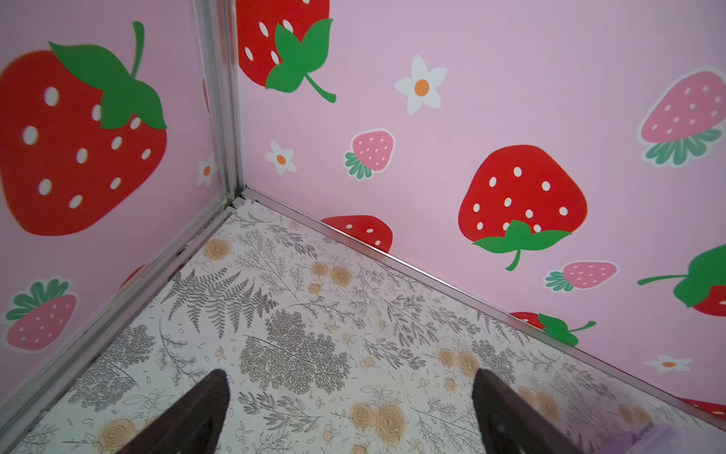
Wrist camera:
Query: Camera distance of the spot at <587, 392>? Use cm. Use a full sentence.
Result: The camera sees the spot at <587, 392> at a depth of 47 cm.
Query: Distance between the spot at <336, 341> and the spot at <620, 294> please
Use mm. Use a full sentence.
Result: The direct distance between the spot at <336, 341> and the spot at <620, 294> works out to 486 mm.
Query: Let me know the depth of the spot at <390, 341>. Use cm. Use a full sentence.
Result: The estimated depth of the spot at <390, 341> from the camera is 42 cm.
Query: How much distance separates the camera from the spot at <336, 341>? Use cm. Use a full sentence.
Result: The spot at <336, 341> lies at roughly 40 cm from the camera.
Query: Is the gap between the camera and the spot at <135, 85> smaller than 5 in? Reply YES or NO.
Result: NO.
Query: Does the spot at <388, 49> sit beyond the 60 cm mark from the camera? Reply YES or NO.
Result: NO.
